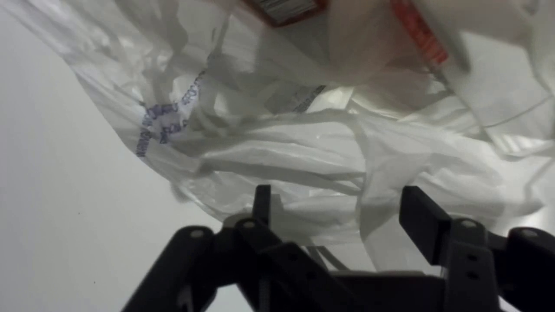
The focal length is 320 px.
Less than 9 cm from the camera: is that where the translucent white plastic bag at pixel (281, 152) is? Answer yes or no. -> No.
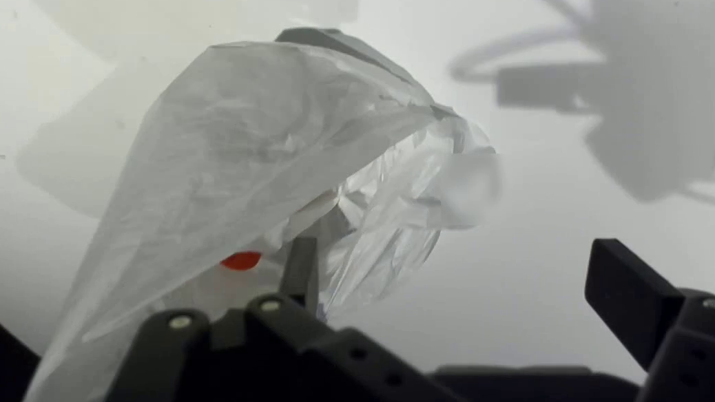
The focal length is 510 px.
Less than 18 cm from the camera: is that where pixel (631, 47) is? Answer yes or no. -> No.
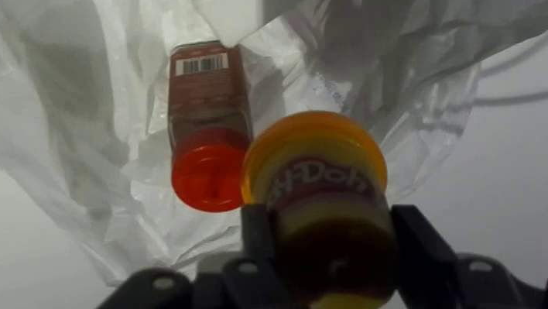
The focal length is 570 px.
Less than 9 cm from the camera: is that where the yellow Play-Doh tub at pixel (327, 218) is? Answer yes or no. -> No.
